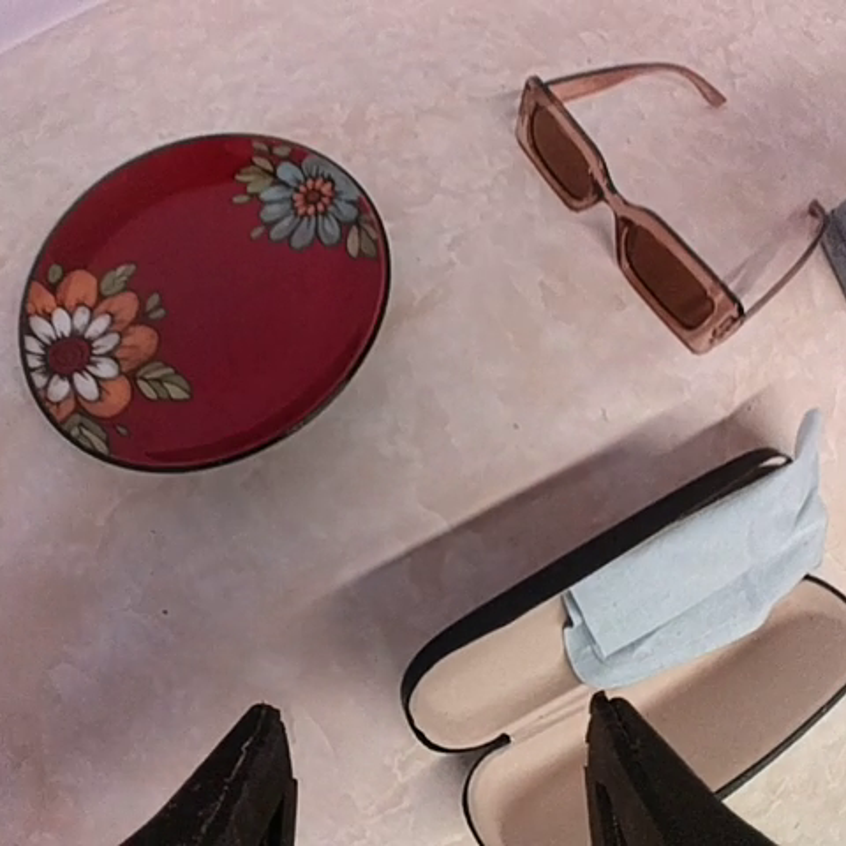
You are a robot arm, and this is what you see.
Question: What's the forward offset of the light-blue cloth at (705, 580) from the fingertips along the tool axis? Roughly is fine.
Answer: 4 in

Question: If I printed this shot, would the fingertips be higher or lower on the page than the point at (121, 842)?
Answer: higher

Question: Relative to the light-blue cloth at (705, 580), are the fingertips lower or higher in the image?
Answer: lower

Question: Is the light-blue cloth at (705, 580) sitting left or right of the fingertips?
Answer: right

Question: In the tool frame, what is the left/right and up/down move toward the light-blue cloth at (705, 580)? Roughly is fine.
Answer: 4 in to the right, 2 in down

